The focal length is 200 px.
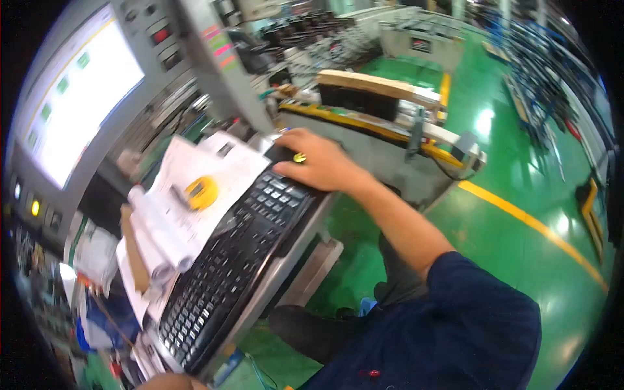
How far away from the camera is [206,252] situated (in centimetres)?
31.2

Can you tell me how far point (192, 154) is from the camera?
1.315 feet

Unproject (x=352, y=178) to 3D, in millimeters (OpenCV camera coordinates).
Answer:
(58, -31, 326)

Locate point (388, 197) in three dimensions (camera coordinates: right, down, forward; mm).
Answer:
(119, 0, 319)

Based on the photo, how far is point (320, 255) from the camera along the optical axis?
1218 mm

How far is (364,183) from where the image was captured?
0.324 m

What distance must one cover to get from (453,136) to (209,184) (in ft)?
3.377

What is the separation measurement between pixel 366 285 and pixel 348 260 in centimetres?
23.2

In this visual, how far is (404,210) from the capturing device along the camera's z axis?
12.54 inches

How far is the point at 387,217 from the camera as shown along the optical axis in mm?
327

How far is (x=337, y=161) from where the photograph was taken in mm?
335

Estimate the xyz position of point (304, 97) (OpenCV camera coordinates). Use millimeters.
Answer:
(-76, -617, 1134)

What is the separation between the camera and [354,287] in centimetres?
124.3

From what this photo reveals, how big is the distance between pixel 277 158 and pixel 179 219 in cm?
24.5

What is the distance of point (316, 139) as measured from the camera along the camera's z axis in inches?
13.63

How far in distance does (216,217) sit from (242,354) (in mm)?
1437
